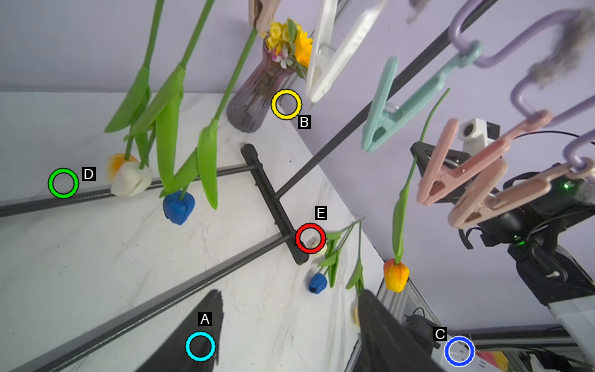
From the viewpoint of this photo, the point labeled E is fifty-six centimetres away.
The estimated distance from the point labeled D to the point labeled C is seventy-two centimetres.
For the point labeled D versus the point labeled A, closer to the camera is the point labeled A.
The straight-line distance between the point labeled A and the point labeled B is eighty-six centimetres.
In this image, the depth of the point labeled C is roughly thirty-nine centimetres.
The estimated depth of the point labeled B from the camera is eighty-five centimetres.
